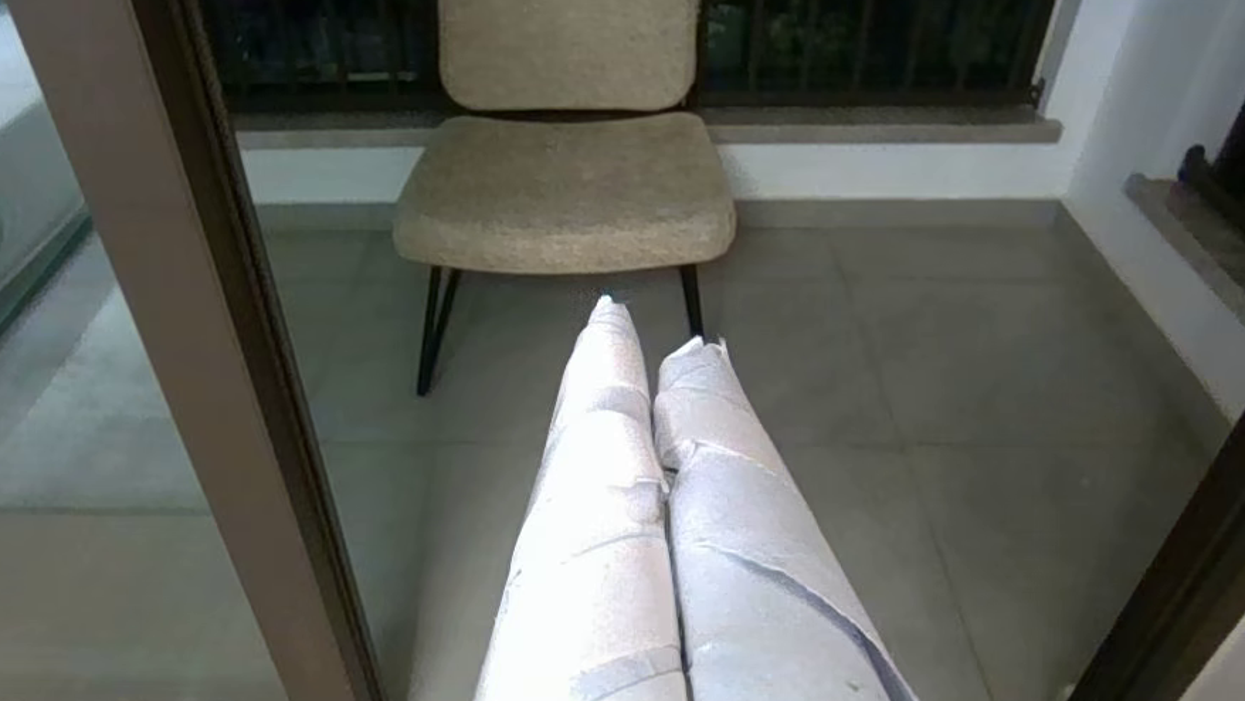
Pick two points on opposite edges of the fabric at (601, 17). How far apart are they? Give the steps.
True span ≈ 51.5 cm
Opposite edges: (438, 17), (696, 17)
Span in pixels = 696 - 438 = 258 px
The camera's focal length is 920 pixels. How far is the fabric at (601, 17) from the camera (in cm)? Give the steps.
Distance = focal length * true span / span in pixels = 920 * 51.5 / 258 = 183.6 cm
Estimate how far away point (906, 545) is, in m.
1.548
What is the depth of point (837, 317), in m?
1.963
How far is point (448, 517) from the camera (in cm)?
161.6
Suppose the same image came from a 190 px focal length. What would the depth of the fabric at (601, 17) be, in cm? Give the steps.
Distance = focal length * true span / span in pixels = 190 * 51.5 / 258 = 37.9 cm
